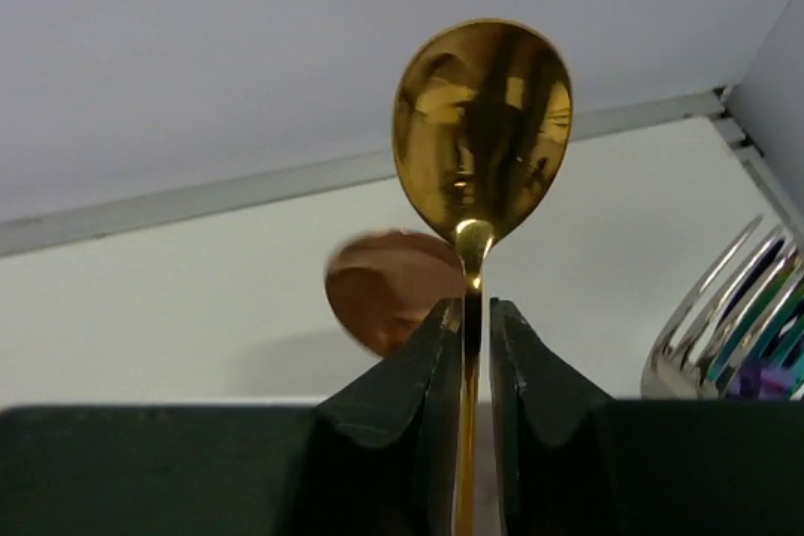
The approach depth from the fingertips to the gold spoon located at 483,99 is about 3.6 cm.
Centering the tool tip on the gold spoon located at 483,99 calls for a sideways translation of 0.2 cm to the right.
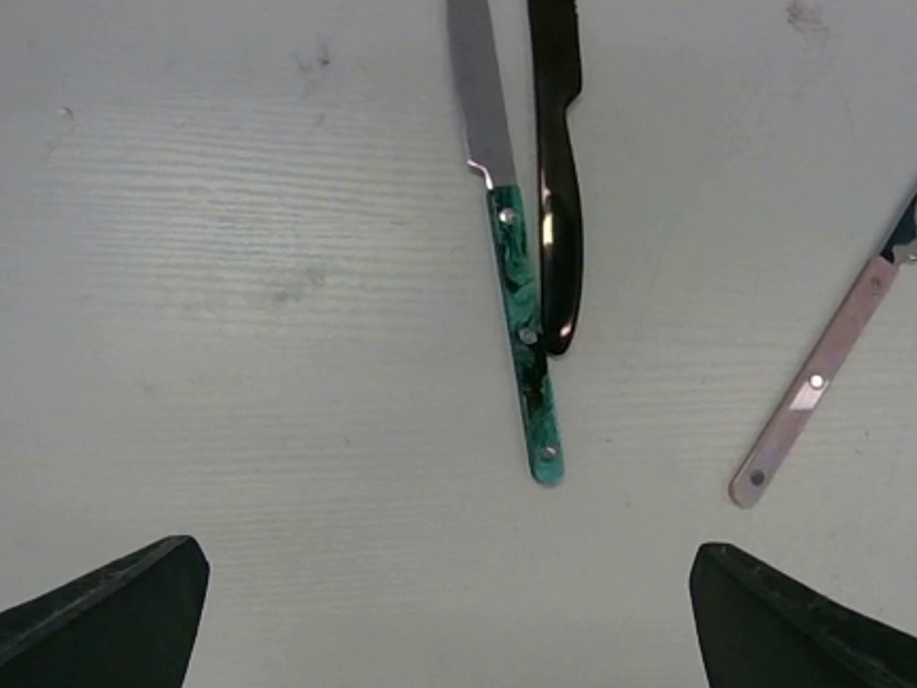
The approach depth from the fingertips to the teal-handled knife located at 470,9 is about 25.1 cm.
